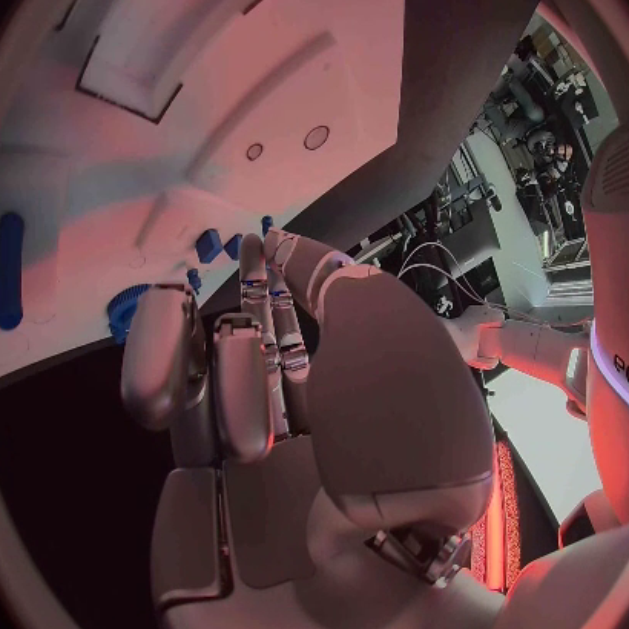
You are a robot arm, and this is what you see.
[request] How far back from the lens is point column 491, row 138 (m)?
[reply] 1.629 metres
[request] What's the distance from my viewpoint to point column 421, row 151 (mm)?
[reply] 258 millimetres
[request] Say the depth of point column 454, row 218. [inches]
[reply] 46.4 inches
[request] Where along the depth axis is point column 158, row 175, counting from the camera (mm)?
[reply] 96 millimetres
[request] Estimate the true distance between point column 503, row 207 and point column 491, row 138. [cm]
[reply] 74.6 centimetres
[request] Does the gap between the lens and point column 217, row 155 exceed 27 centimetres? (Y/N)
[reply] N
